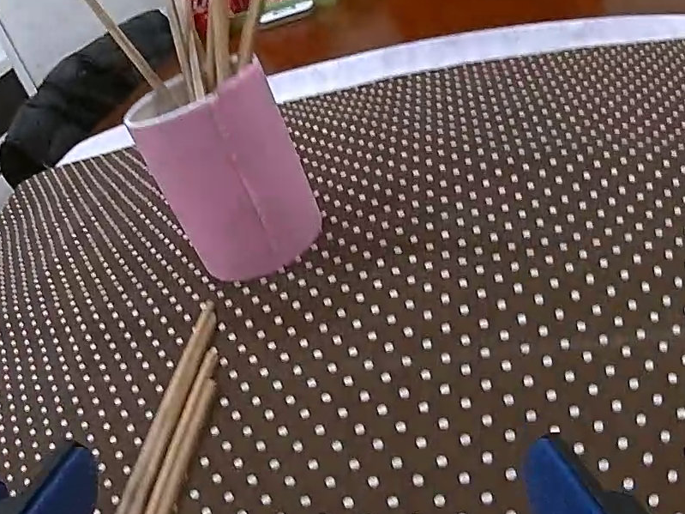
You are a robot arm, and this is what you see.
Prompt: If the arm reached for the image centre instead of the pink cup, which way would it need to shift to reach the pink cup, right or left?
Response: left

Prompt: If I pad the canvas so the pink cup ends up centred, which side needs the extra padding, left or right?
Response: left

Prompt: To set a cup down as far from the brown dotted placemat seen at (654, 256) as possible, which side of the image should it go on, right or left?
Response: left

